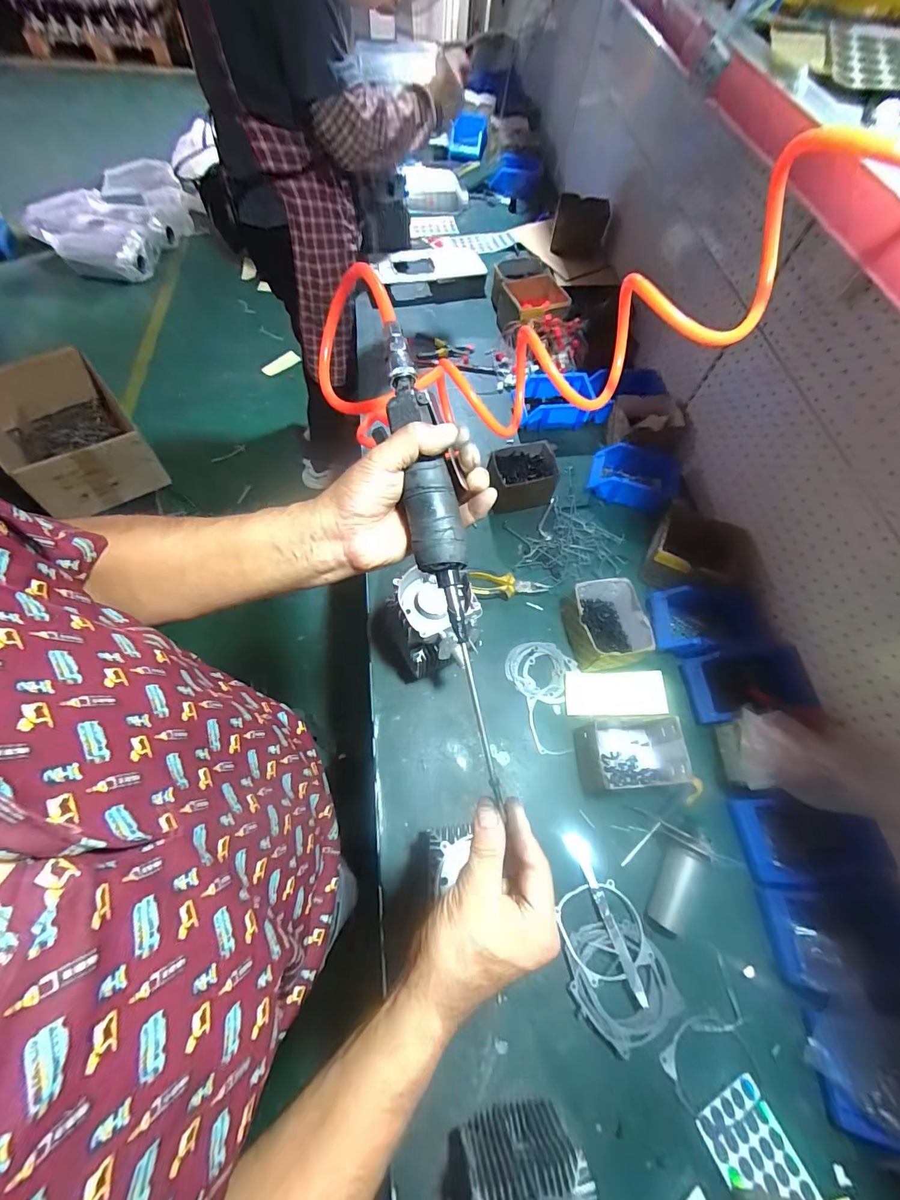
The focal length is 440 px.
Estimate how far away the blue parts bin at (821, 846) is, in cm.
69.9
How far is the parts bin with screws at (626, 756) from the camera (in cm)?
74.0
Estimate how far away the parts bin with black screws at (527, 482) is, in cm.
97.5
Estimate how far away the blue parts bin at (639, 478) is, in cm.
100.5
